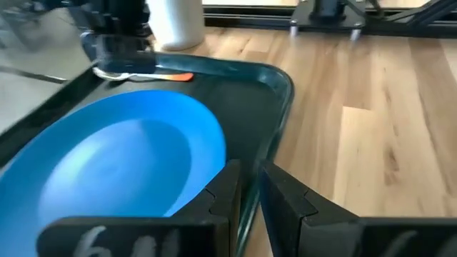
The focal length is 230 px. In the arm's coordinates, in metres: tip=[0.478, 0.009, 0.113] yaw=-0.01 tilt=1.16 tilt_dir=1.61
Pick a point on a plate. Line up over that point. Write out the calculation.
Plate: at (122, 164)
Spot straight below the gripper: (259, 255)
Gap right in the picture ≈ -0.151 m
Gap up in the picture ≈ 0.100 m
Picture right, in the arm's axes = (cos(yaw), sin(yaw)) = (cos(-0.01), sin(-0.01)) = (1.000, -0.010)
Picture up, in the arm's axes = (-sin(yaw), cos(yaw)) = (0.010, 1.000)
Move = gap right × picture right + gap up × picture up = -0.151 × (1.000, -0.010) + 0.100 × (0.010, 1.000) = (-0.150, 0.102) m
Target = tip + move = (0.478, 0.009) + (-0.150, 0.102) = (0.328, 0.111) m
Distance to move = √((-0.150)² + 0.102²) = 0.181 m
Lined up before the move (within 0.02 m)? 0.181 ≥ 0.02, so no
